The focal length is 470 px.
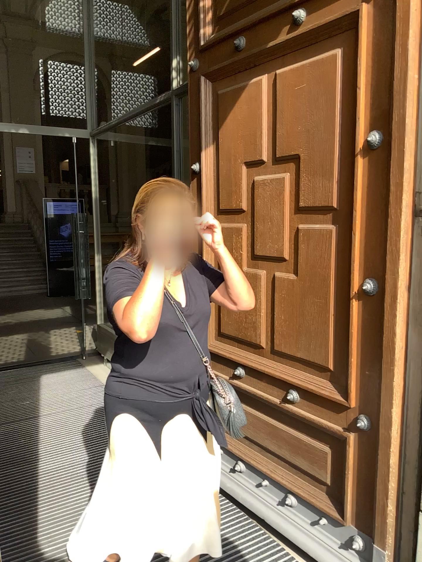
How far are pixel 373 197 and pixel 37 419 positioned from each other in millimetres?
2890

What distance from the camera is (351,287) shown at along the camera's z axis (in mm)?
1767

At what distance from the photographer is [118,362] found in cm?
153

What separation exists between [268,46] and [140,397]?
155 centimetres

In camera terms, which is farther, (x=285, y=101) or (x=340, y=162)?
(x=285, y=101)

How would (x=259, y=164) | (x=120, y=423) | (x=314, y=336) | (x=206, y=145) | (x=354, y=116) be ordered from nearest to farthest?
(x=120, y=423) → (x=354, y=116) → (x=314, y=336) → (x=259, y=164) → (x=206, y=145)

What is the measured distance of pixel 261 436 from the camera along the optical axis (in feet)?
7.51

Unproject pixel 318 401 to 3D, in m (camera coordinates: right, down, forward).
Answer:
(0.46, 0.53, 1.97)

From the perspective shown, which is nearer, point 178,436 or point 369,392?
point 178,436

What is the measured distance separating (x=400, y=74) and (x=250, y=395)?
5.12ft

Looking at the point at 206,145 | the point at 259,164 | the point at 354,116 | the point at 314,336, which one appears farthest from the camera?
the point at 206,145

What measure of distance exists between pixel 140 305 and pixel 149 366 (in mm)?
259

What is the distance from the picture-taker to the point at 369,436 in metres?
1.78

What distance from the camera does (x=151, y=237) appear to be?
4.44 ft

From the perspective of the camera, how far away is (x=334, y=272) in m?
1.84

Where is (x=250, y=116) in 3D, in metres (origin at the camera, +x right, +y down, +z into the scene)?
(0.19, -0.73, 2.16)

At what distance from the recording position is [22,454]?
9.52ft

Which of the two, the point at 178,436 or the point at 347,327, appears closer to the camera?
the point at 178,436

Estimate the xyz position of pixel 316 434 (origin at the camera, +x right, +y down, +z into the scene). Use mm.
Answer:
(456, 686, 2010)

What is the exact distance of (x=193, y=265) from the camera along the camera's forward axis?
5.38ft

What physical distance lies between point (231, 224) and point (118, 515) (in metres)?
1.41

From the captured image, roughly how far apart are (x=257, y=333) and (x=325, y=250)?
607mm

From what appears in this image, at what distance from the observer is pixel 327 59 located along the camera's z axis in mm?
1771
